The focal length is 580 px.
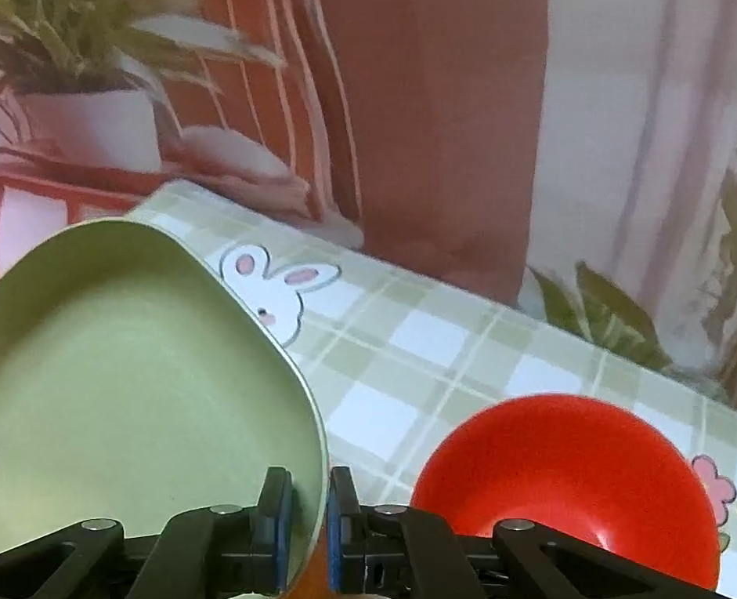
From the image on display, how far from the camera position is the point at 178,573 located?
70 mm

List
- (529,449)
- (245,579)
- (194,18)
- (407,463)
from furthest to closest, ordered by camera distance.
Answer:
(194,18), (407,463), (529,449), (245,579)

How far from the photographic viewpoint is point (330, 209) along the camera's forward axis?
1.332 feet

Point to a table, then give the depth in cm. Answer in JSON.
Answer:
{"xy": [531, 363], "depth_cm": 30.7}

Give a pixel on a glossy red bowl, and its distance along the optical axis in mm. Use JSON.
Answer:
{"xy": [562, 488], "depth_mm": 232}

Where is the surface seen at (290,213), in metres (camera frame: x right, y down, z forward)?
(-0.057, -0.063, 0.424)

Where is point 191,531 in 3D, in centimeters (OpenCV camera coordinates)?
(-2.8, 3.7, 8.5)

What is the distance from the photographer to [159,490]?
0.162 m

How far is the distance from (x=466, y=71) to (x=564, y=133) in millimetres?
57

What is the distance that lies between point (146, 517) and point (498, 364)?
20.3 cm

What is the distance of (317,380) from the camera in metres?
0.296

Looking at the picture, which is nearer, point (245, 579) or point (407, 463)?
point (245, 579)

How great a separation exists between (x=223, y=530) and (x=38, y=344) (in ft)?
0.419

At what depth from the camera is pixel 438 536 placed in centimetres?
8.8

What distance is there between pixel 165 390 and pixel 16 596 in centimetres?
11.3

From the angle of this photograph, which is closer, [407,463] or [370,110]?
[407,463]

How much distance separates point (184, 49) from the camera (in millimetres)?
330

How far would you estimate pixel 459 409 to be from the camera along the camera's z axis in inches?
11.14

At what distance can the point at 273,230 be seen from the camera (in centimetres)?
39.9
